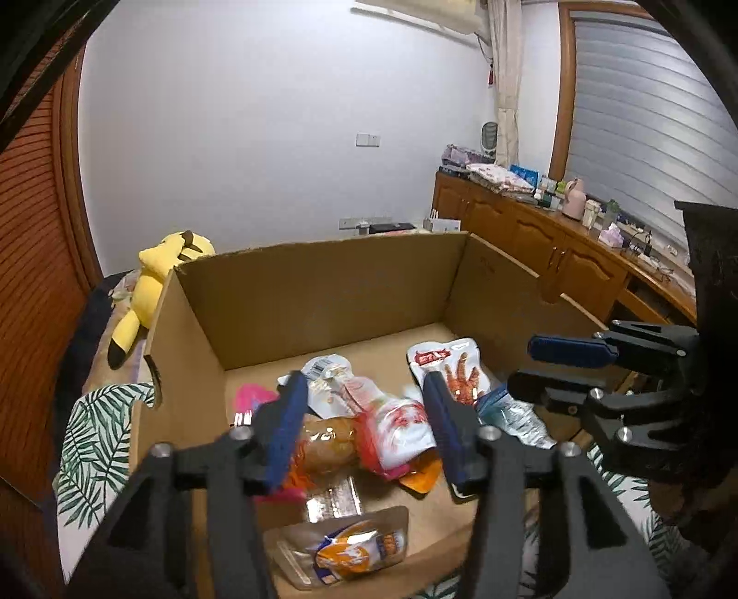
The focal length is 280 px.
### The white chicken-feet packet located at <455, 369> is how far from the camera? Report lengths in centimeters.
About 27.3 cm.

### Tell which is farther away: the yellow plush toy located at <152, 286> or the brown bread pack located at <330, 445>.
The yellow plush toy, by depth.

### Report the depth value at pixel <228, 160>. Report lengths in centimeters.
The camera is 141.7 cm from pixel <228, 160>.

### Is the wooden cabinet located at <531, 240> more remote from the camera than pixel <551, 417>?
yes

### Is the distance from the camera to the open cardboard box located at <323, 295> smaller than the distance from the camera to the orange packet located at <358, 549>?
no

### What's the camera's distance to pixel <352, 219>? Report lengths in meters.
It's roughly 2.001 m from the lens.

